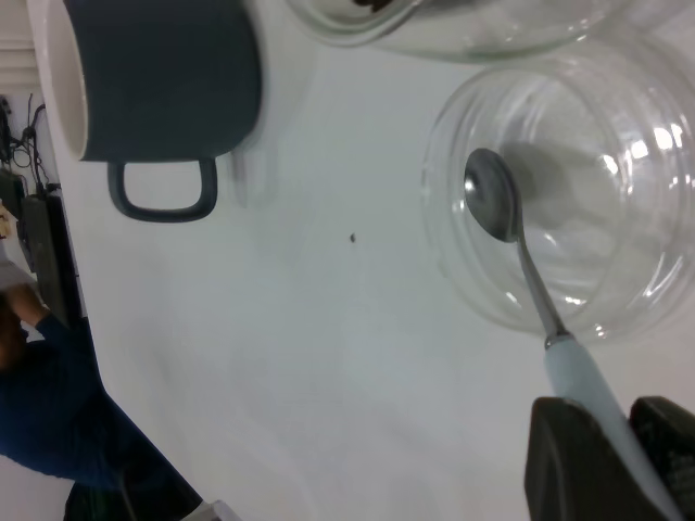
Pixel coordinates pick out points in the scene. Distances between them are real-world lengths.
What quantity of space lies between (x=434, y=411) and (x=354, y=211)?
9.4 cm

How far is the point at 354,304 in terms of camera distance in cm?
31.2

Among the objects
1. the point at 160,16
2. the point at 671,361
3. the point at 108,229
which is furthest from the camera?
the point at 108,229

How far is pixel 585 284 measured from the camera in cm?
19.7

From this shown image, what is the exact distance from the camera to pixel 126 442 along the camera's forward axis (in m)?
2.054

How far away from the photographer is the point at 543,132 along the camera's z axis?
0.646 feet

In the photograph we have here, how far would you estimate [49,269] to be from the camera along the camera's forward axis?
4.545 feet

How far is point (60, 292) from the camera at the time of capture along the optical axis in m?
1.326

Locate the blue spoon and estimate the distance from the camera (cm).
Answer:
(522, 261), 19.9 cm

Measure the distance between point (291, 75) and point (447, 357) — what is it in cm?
15.4

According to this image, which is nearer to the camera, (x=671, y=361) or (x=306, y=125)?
(x=671, y=361)

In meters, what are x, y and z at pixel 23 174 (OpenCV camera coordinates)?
(-0.761, -0.221, 1.594)

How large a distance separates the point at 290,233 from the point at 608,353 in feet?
0.630

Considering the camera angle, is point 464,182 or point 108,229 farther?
point 108,229

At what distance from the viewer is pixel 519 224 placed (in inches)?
7.65

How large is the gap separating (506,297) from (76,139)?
0.232 meters

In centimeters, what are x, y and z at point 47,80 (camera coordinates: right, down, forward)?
(-35.1, -22.2, 79.5)

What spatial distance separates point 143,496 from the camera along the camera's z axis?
2.164 meters
